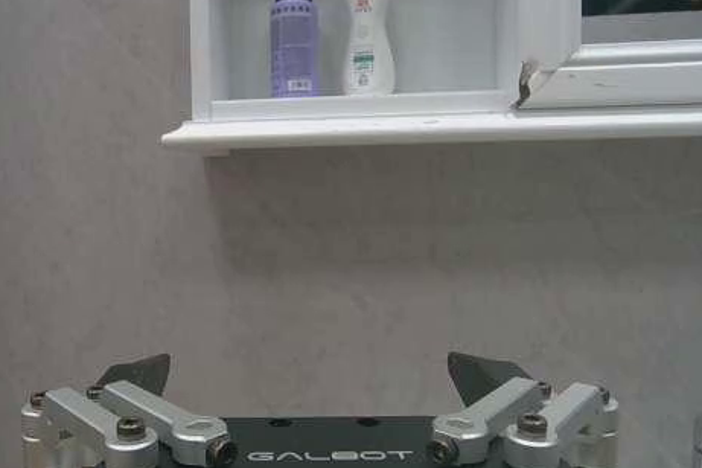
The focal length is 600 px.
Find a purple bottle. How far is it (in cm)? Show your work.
Position in the image: (294, 34)
Endpoints: (270, 33), (317, 33)
Size in pixels = 317 - 270 = 47 px
Actual size: about 4.4 cm
Distance from the camera = focal length * actual size / size in pixels = 600 * 4.4 / 47 = 56.2 cm
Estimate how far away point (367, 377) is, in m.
0.620
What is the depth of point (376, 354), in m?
0.618
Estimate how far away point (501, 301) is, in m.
0.602
